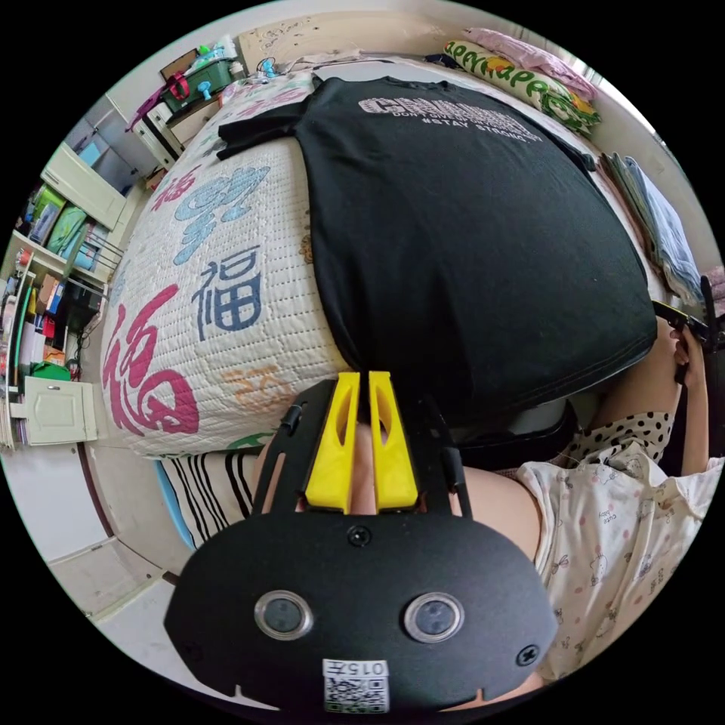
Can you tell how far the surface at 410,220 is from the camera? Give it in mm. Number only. 237
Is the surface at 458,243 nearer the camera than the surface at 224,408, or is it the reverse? surface at 458,243
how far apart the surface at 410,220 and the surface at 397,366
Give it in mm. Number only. 196
